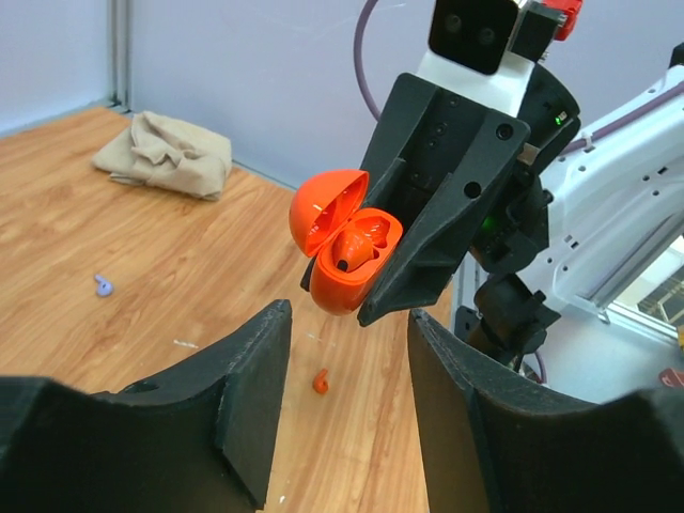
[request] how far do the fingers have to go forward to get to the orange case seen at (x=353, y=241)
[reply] ~1.8 cm
